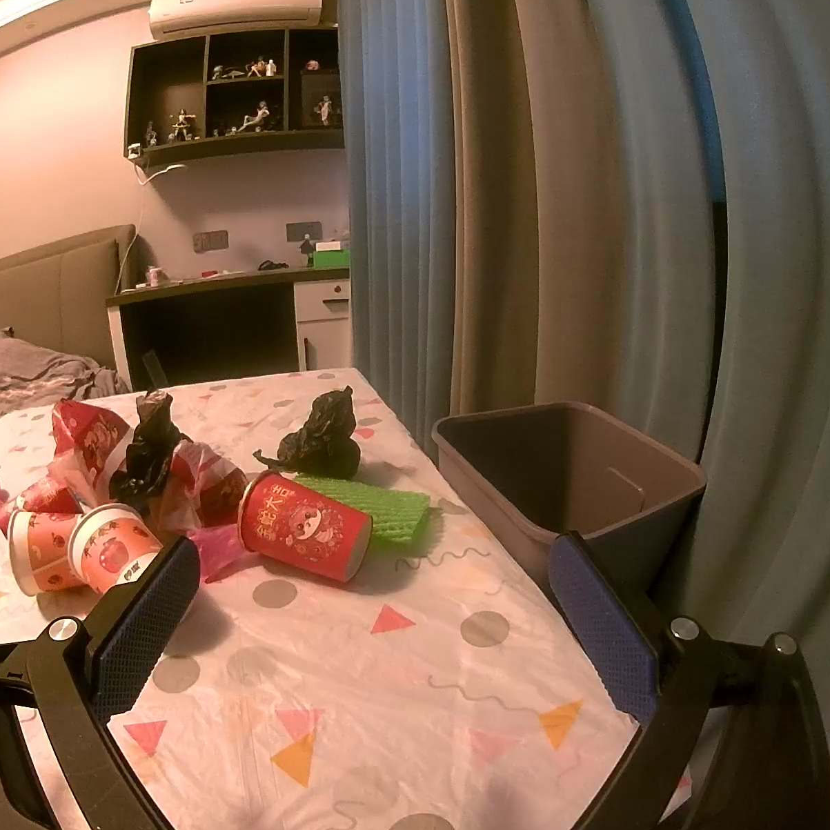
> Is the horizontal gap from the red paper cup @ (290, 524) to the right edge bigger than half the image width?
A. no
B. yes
B. yes
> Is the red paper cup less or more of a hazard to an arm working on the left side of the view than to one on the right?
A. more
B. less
A. more
